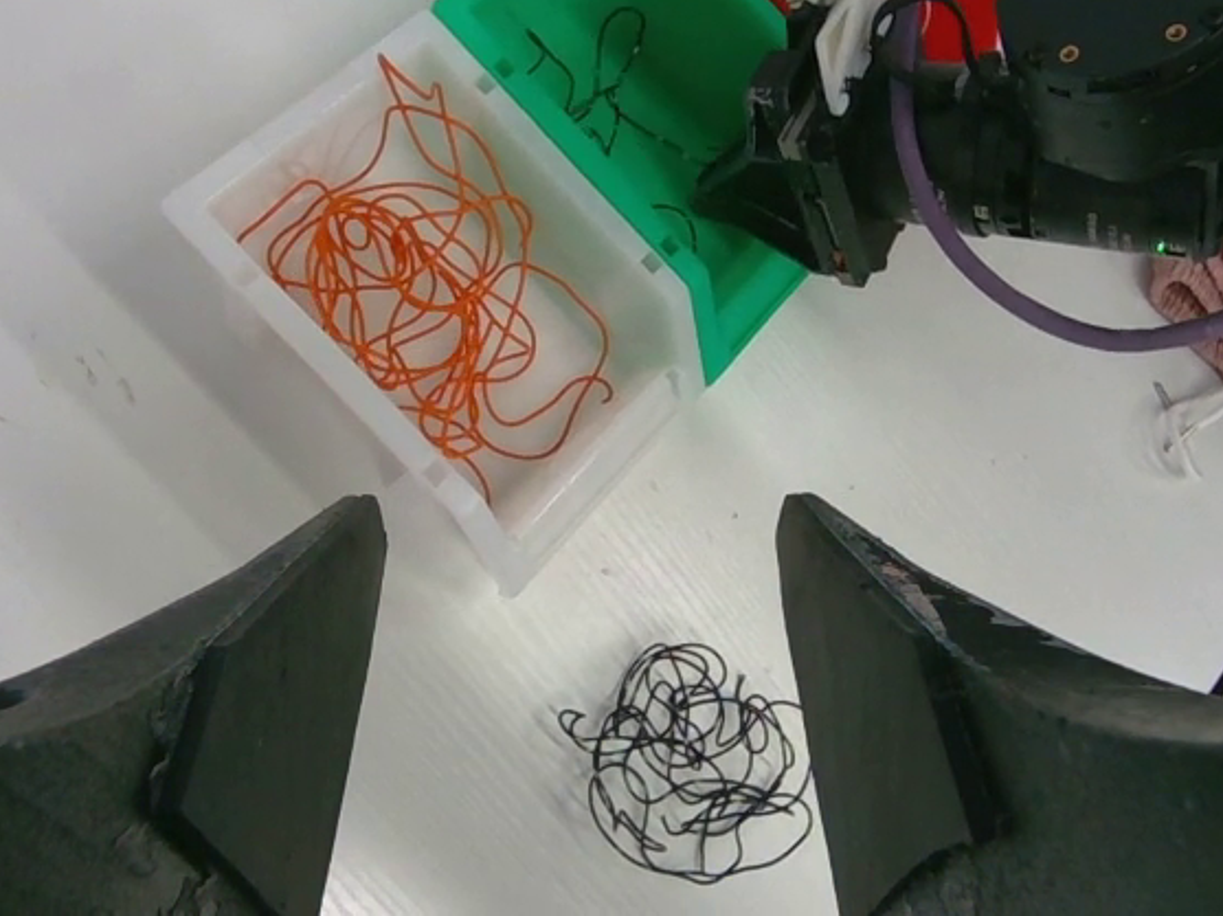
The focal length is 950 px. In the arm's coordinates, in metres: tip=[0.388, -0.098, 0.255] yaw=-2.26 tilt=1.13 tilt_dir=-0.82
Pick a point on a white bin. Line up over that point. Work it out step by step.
White bin: at (332, 119)
Going straight down, the gripper lands at: (418, 573)
Offset right in the picture ≈ -0.043 m
Offset up in the picture ≈ 0.163 m
Picture right, in the arm's axes = (cos(yaw), sin(yaw)) = (cos(-2.26), sin(-2.26)) = (-0.636, -0.772)
Picture up, in the arm's axes = (-sin(yaw), cos(yaw)) = (0.772, -0.636)
Move = offset right × picture right + offset up × picture up = -0.043 × (-0.636, -0.772) + 0.163 × (0.772, -0.636) = (0.153, -0.070) m
New position = tip + move = (0.388, -0.098) + (0.153, -0.070) = (0.541, -0.168) m
Length of the move = √(0.153² + (-0.070)²) = 0.168 m
Already lined up (within 0.02 m)? 0.168 ≥ 0.02, so no
